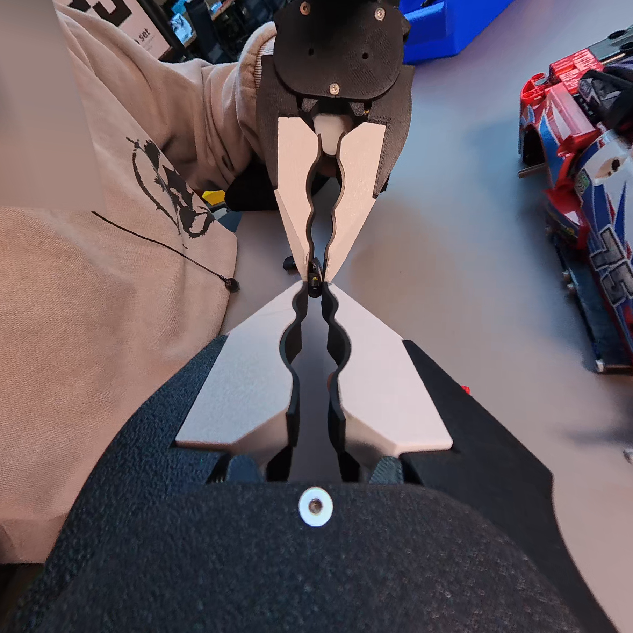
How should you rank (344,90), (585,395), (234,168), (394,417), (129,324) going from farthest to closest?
1. (234,168)
2. (129,324)
3. (344,90)
4. (585,395)
5. (394,417)

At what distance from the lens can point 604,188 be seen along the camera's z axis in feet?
0.39

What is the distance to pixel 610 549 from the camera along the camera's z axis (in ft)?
0.32

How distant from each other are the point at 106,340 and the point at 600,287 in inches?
12.07

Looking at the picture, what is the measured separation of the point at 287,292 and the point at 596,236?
140mm

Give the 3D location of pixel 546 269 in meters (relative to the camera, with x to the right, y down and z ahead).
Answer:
(0.125, -0.026, 0.152)

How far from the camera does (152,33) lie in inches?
21.74

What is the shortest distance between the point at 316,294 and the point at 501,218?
13.4cm

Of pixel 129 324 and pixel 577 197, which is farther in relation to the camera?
pixel 129 324

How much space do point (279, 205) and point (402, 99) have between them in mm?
92

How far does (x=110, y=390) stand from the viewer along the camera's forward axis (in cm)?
20.9

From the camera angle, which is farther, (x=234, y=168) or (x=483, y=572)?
(x=234, y=168)

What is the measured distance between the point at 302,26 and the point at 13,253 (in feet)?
0.75

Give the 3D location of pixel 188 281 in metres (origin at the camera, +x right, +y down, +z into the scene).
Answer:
(-0.126, -0.035, 0.276)

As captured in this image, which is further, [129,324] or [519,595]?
[129,324]

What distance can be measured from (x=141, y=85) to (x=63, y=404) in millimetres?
329

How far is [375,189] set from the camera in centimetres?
17.0

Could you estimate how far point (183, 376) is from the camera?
81 mm

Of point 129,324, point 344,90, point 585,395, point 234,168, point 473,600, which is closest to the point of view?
point 473,600

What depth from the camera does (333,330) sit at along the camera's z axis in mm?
104

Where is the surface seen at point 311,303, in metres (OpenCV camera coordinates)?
(-0.004, -0.011, 0.229)

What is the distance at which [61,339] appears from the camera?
0.20 m

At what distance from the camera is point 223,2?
3012 millimetres
